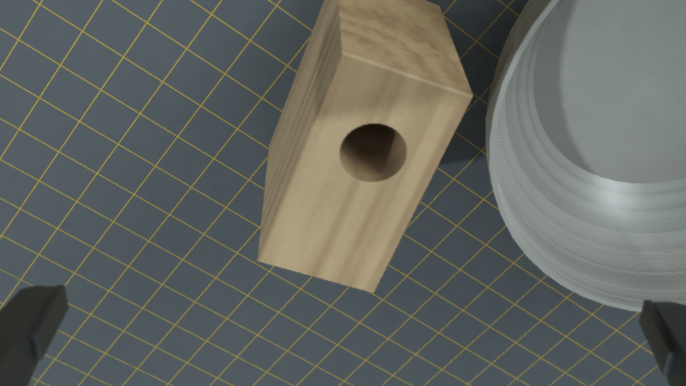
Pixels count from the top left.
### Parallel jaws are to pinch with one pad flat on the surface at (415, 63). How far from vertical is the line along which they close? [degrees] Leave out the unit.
90

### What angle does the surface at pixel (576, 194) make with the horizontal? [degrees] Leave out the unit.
50

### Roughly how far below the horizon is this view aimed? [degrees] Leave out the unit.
57

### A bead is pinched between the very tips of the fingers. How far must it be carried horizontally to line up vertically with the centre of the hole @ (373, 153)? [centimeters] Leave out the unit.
0.7

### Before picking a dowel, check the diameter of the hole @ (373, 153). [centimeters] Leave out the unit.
1.6

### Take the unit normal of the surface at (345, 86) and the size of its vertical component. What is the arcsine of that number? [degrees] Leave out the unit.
90

